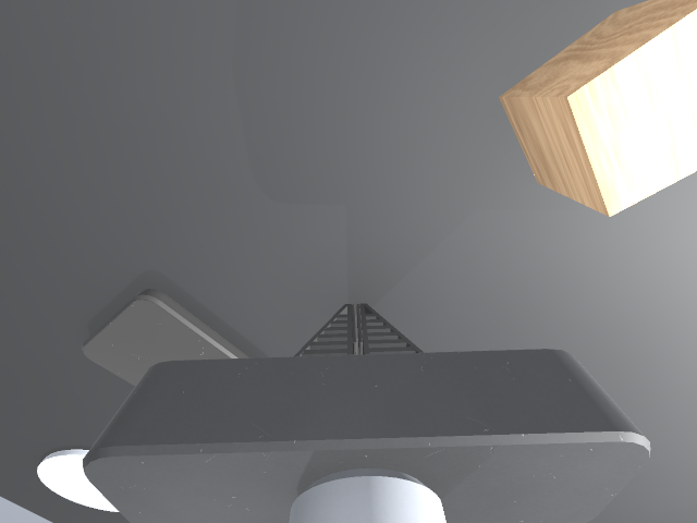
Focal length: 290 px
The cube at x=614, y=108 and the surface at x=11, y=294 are 0.26 m apart.
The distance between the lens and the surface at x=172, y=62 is 0.10 m.
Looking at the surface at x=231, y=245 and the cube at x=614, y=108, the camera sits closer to the cube at x=614, y=108.
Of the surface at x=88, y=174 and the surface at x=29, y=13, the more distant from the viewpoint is the surface at x=88, y=174.
